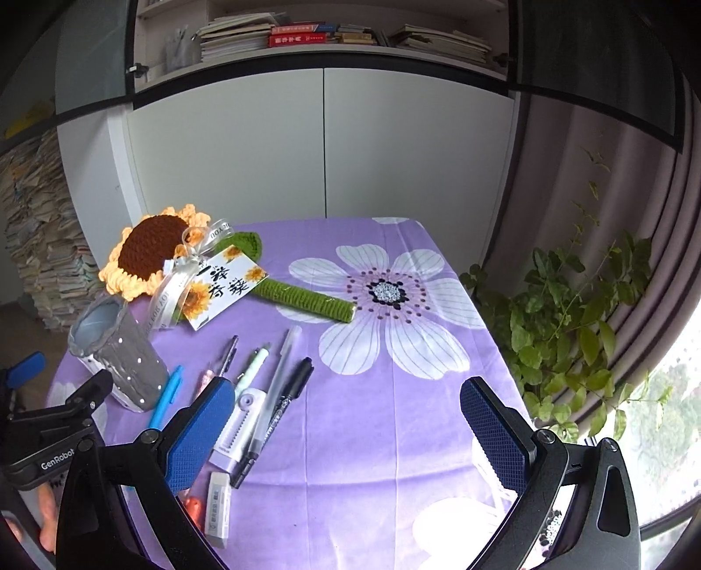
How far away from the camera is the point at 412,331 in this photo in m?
0.29

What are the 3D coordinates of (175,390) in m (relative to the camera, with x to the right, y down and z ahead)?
(-0.170, 0.089, 0.215)

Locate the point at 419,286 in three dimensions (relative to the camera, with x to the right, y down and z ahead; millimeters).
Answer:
(92, -17, 343)

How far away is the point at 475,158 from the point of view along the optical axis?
613 millimetres

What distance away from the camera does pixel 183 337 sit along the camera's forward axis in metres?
0.27

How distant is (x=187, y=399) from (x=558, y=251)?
0.58 metres

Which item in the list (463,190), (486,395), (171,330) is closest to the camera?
(486,395)

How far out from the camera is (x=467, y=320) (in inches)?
11.78

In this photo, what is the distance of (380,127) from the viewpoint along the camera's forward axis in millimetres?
549

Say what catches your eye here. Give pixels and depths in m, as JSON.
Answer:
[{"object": "white eraser", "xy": [217, 509], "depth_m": 0.136}, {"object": "blue pen", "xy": [167, 396], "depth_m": 0.204}, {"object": "potted plant", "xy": [569, 333], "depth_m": 0.442}, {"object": "pens", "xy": [280, 385], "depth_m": 0.224}]

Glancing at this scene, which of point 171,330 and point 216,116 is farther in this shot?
point 216,116

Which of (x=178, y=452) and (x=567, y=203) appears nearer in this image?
(x=178, y=452)

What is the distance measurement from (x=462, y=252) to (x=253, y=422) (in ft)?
2.69

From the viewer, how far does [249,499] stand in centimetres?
15.3

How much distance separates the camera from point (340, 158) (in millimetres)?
595

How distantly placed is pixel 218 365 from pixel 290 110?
1.833 ft

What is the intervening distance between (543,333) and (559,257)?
0.509 feet

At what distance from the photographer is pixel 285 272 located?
362mm
